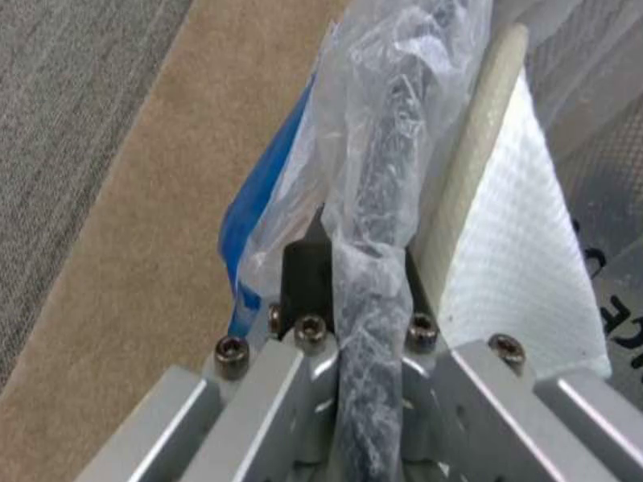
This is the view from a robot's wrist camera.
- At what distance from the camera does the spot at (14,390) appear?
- 14.0 inches
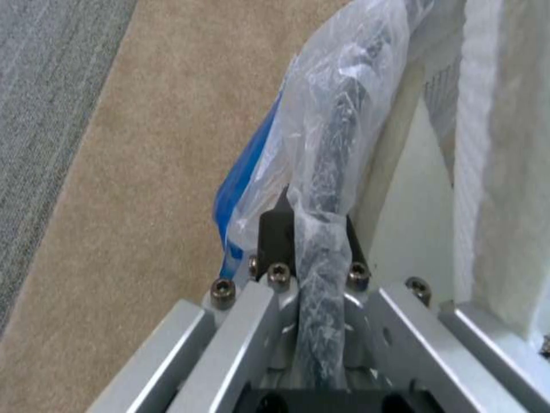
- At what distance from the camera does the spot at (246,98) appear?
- 20.3 inches
